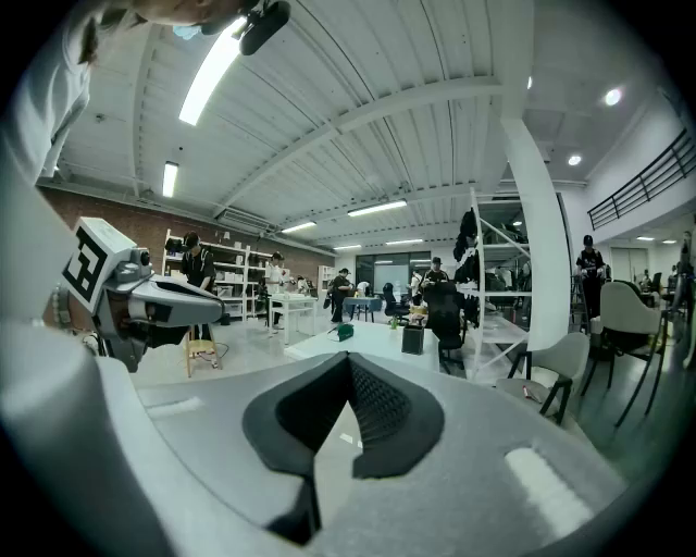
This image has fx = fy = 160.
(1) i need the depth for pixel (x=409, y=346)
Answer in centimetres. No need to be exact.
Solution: approx. 67 centimetres
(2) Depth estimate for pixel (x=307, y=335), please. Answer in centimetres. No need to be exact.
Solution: approx. 313 centimetres
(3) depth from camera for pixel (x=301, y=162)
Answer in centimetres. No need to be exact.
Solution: approx. 215 centimetres
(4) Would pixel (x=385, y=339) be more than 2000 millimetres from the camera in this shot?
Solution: nope
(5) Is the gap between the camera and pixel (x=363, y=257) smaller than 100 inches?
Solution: nope
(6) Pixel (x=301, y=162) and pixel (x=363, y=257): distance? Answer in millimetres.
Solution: approx. 3637 millimetres
